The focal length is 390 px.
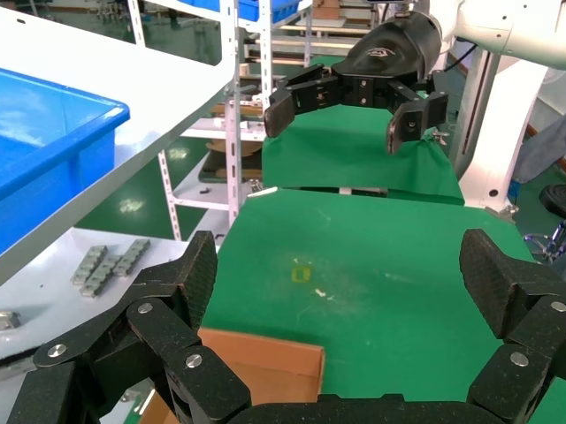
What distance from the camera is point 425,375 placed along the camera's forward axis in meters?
0.500

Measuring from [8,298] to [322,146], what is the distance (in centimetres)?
94.8

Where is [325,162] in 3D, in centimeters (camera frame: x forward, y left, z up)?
(135.0, -15.3, 17.2)

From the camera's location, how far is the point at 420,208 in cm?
83.9

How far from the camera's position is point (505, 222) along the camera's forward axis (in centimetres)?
78.6

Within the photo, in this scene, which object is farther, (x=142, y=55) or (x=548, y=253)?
(x=548, y=253)

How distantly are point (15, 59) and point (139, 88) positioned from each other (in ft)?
0.588

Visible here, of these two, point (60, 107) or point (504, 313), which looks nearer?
point (504, 313)

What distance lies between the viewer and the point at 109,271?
83.2 centimetres

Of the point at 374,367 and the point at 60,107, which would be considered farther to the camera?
the point at 374,367

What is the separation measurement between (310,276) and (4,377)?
1.668ft

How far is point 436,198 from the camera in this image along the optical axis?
1.295m

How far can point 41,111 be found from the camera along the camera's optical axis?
396 millimetres

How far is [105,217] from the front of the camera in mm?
2063

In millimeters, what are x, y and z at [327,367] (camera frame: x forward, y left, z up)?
(514, -61, -211)

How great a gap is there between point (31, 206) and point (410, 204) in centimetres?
73.0

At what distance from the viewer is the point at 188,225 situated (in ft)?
6.585

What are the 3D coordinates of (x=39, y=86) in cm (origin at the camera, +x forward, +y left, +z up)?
(38.3, 23.2, 12.0)

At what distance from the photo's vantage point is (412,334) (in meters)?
0.557

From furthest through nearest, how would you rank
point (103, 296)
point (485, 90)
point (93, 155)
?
point (485, 90)
point (103, 296)
point (93, 155)

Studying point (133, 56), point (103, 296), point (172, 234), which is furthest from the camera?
point (172, 234)

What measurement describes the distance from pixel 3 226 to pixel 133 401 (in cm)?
40.3

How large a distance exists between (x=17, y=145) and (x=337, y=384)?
456 millimetres
